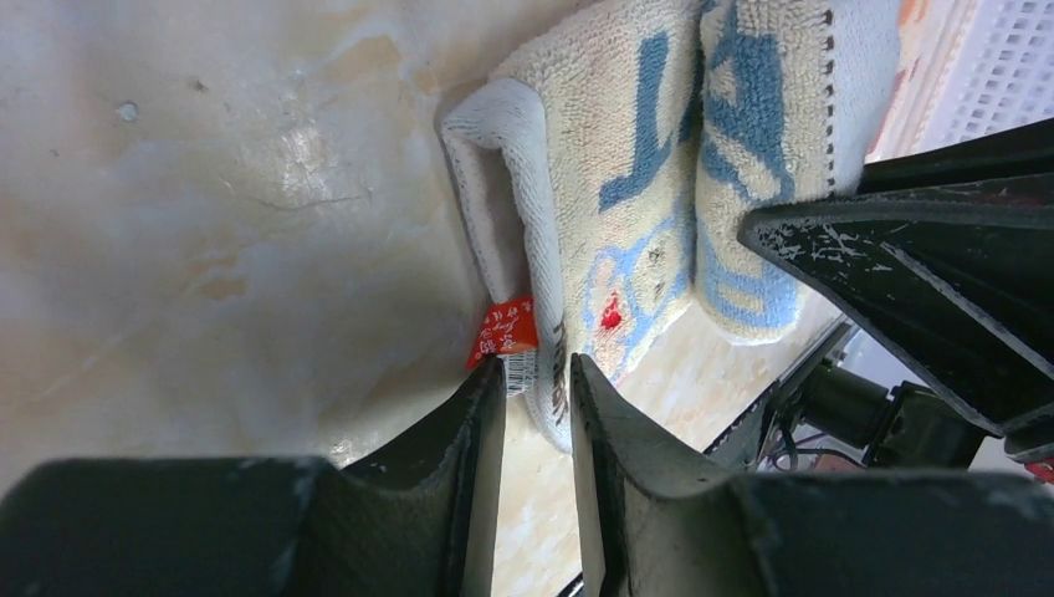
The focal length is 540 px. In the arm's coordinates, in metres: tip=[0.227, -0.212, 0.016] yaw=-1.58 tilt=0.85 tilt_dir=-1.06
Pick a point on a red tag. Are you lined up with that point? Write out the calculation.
Red tag: pixel (506, 336)
Where the gripper would land if it went straight down: (535, 368)
Offset right in the image ~ -0.009 m
Offset up in the image ~ 0.013 m
Image right, in the arm's axes = (cos(yaw), sin(yaw)) = (cos(-1.58), sin(-1.58)) = (-0.009, -1.000)
Image up, in the arm's axes = (-sin(yaw), cos(yaw)) = (1.000, -0.009)
Move = offset right * image right + offset up * image up = -0.009 * (-0.009, -1.000) + 0.013 * (1.000, -0.009) = (0.013, 0.009) m
New position = tip + move = (0.227, -0.212) + (0.013, 0.009) = (0.240, -0.203) m
Distance to move = sqrt(0.013**2 + 0.009**2) = 0.016 m
Lined up (within 0.02 m)? 0.016 < 0.02, so yes
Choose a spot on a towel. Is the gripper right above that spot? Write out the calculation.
Towel: pixel (799, 55)
Where the gripper would land if it went straight down: (535, 368)
Offset right in the image ~ 0.044 m
Offset up in the image ~ 0.079 m
Image right, in the arm's axes = (cos(yaw), sin(yaw)) = (cos(-1.58), sin(-1.58)) = (-0.009, -1.000)
Image up, in the arm's axes = (-sin(yaw), cos(yaw)) = (1.000, -0.009)
Move = offset right * image right + offset up * image up = 0.044 * (-0.009, -1.000) + 0.079 * (1.000, -0.009) = (0.079, -0.045) m
New position = tip + move = (0.227, -0.212) + (0.079, -0.045) = (0.306, -0.257) m
Distance to move = sqrt(0.079**2 + (-0.045)**2) = 0.091 m
Lined up (within 0.02 m)? 0.091 >= 0.02, so no
